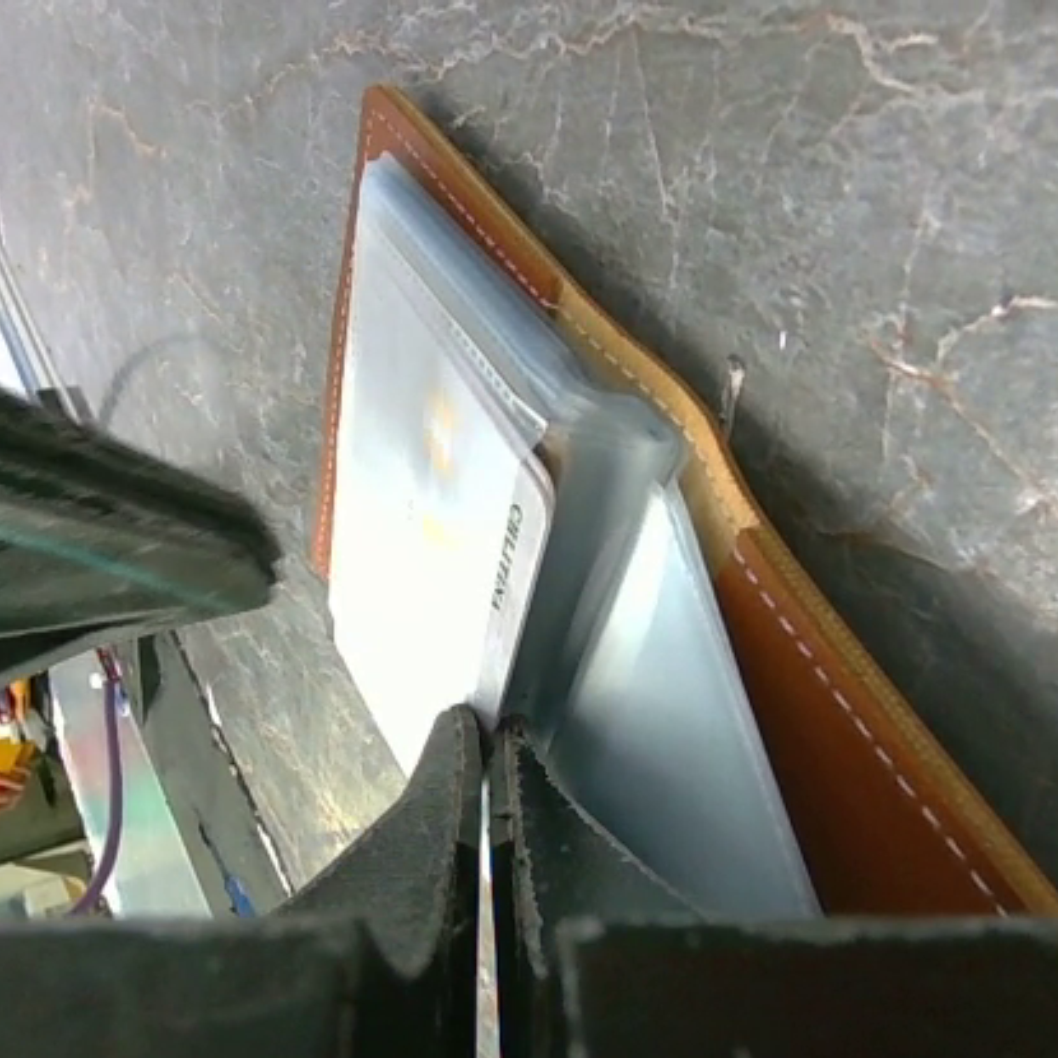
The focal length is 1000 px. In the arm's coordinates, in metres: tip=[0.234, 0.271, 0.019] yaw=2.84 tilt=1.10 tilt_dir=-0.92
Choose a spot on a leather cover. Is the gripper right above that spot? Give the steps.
Leather cover: at (898, 834)
Spot straight below the gripper: (550, 714)
Offset right in the image ≈ 0.068 m
Offset up in the image ≈ 0.017 m (measured in the arm's xy plane; from this camera angle, the point appears below the landing spot)
Image right, in the arm's axes = (cos(yaw), sin(yaw)) = (cos(2.84), sin(2.84)) = (-0.955, 0.297)
Image up, in the arm's axes = (-sin(yaw), cos(yaw)) = (-0.297, -0.955)
Move = offset right × image right + offset up × image up = 0.068 × (-0.955, 0.297) + 0.017 × (-0.297, -0.955) = (-0.070, 0.004) m
Goal = tip + move = (0.234, 0.271) + (-0.070, 0.004) = (0.164, 0.275) m
Length of the move = √((-0.070)² + 0.004²) = 0.070 m
Lined up (within 0.02 m)? 0.070 ≥ 0.02, so no
